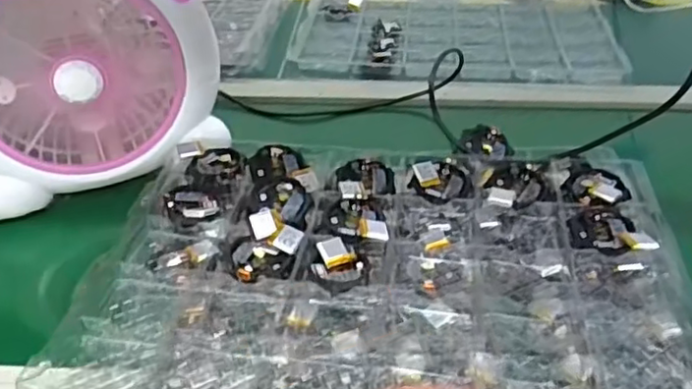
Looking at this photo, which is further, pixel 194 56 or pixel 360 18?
pixel 360 18

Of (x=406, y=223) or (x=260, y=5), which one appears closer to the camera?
(x=406, y=223)

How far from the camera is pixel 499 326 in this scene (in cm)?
48.2

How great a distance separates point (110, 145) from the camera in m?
0.715

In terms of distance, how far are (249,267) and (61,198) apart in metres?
0.259

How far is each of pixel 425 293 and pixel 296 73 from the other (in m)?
0.433

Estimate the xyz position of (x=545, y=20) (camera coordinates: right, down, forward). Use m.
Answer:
(0.308, -0.270, 0.985)

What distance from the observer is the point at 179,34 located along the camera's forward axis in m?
0.614

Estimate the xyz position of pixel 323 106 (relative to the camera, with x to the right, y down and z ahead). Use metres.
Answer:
(-0.027, -0.111, 0.811)

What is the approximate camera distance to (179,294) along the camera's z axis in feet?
1.647

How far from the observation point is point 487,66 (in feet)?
2.734

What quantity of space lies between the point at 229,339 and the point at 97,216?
0.286 m

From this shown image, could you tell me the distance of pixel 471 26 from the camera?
94.3 centimetres

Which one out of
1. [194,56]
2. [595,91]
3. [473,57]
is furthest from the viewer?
[473,57]

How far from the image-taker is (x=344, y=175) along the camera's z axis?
1.989 feet

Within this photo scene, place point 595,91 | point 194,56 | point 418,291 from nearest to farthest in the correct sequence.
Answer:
1. point 418,291
2. point 194,56
3. point 595,91

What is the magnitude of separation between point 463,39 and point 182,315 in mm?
607

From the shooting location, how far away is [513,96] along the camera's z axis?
0.794 meters

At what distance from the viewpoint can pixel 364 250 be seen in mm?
533

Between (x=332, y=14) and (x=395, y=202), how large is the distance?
1.700 ft

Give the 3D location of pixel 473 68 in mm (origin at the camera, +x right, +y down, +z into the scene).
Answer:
(166, -164, 834)

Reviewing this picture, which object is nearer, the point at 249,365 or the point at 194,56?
the point at 249,365

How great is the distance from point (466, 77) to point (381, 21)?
0.206 meters
